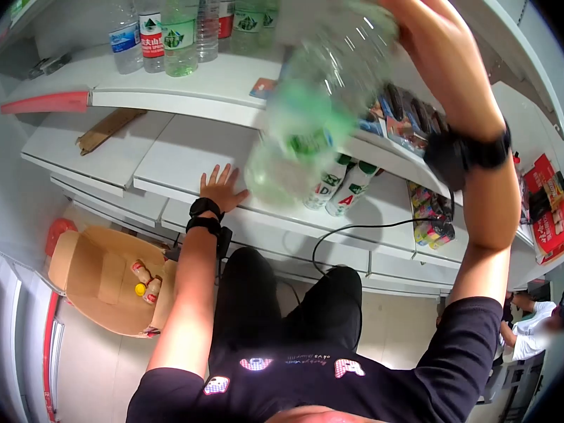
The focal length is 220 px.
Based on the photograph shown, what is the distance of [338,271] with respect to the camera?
2.676 ft

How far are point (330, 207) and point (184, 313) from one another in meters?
0.43

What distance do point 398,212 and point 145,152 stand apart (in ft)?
2.72

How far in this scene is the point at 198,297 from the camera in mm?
295

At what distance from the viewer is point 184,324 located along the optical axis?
25.9cm

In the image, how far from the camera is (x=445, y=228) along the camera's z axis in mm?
541

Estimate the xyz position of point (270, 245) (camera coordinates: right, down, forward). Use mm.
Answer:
(-42, 129, 815)

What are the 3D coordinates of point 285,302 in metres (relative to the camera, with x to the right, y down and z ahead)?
(0.037, 0.766, 1.721)

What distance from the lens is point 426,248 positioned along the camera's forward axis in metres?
0.60

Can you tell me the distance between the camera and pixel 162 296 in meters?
0.44

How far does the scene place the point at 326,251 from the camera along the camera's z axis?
823 mm

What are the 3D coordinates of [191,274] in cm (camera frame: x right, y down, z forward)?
(-14.3, 10.2, 31.2)

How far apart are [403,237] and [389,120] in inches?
15.78

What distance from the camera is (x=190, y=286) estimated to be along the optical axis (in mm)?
296

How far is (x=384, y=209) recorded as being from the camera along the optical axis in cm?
62.5
